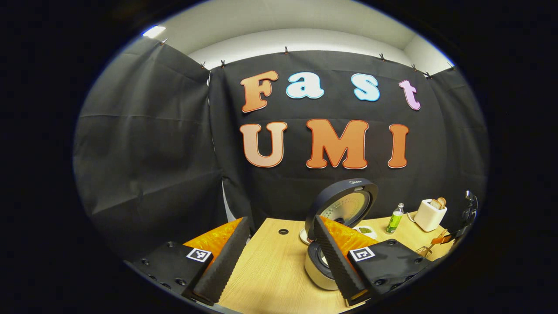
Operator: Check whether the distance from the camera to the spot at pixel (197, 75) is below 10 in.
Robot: No
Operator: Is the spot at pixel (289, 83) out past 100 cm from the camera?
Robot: No
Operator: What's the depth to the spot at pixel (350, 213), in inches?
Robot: The spot at pixel (350, 213) has a depth from the camera of 15.6 in.
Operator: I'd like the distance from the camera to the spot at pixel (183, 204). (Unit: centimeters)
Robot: The distance from the camera to the spot at pixel (183, 204) is 62.7 cm.
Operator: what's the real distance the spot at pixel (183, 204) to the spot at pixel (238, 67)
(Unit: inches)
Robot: Straight-line distance, the spot at pixel (183, 204) to the spot at pixel (238, 67): 46.4 in.
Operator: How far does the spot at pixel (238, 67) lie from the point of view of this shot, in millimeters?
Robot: Measured from the camera, the spot at pixel (238, 67) is 849 mm away.
